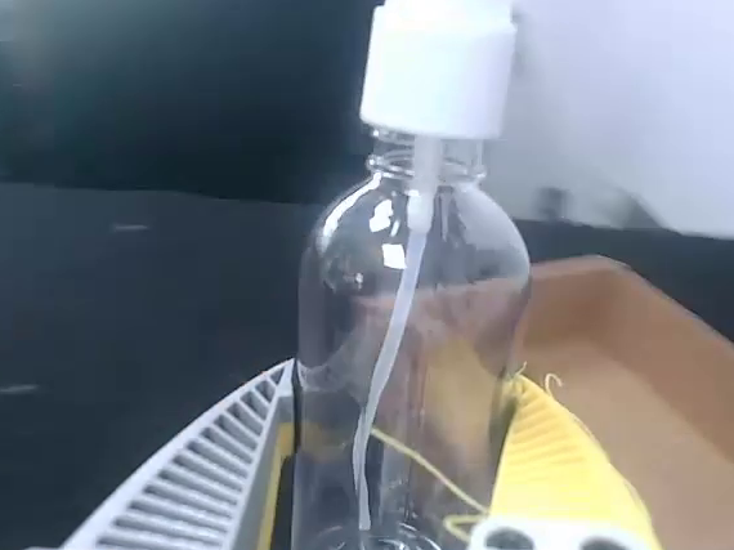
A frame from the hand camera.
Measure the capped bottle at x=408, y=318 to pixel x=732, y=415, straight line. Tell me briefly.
Estimated: 24.2 cm.
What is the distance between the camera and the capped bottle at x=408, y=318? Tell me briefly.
About 9.4 cm from the camera.
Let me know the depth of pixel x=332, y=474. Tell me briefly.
Looks like 10.9 cm.
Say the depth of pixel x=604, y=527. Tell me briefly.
Maybe 7.8 cm.
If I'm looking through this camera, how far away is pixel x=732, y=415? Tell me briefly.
About 26.7 cm from the camera.
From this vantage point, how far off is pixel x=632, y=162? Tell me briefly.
Around 127.0 cm.
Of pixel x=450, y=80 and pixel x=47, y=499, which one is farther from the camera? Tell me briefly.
Looks like pixel x=47, y=499.
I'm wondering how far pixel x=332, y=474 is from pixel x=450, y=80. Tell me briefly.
Roughly 7.2 cm.
